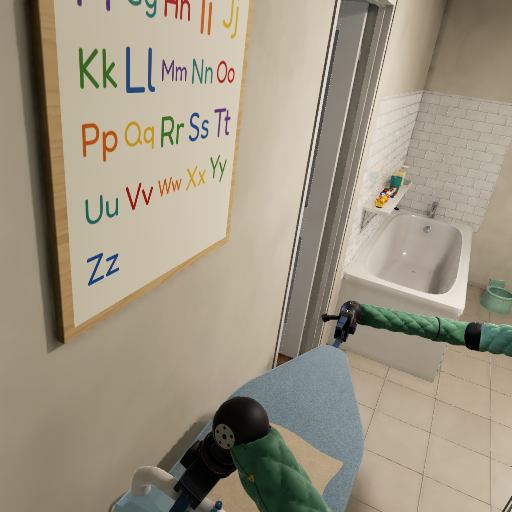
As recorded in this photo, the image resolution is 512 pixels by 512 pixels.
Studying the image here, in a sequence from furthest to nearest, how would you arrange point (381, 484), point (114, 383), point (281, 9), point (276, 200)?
1. point (381, 484)
2. point (276, 200)
3. point (281, 9)
4. point (114, 383)

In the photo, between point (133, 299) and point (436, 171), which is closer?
point (133, 299)

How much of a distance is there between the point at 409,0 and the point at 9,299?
7.836 feet

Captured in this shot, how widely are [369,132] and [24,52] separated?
2.016 metres

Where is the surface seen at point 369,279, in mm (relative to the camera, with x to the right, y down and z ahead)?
(701, 145, 2729)

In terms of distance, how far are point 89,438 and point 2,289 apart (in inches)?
15.57

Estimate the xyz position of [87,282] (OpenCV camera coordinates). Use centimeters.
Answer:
(-25.3, 4.0, 66.4)

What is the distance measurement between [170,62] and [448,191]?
375.0 cm

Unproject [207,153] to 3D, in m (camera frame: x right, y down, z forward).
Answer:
(-0.095, -0.201, 0.867)

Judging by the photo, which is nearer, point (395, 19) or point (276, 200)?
point (276, 200)

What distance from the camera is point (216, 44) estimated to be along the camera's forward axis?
30.96 inches

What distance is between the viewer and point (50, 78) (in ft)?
1.668

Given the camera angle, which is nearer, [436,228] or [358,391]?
[358,391]

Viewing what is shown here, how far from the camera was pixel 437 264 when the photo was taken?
157.05 inches

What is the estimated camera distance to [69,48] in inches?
20.43

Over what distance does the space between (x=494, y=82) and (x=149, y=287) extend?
12.167 ft

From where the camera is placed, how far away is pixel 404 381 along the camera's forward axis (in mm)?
2746

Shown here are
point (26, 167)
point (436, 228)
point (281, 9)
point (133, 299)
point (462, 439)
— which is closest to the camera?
point (26, 167)

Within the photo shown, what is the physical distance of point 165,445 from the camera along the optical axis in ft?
3.698

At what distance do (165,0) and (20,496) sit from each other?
785 millimetres

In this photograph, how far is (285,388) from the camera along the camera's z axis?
1276mm

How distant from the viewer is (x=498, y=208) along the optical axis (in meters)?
3.809

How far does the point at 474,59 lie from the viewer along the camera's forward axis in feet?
11.568
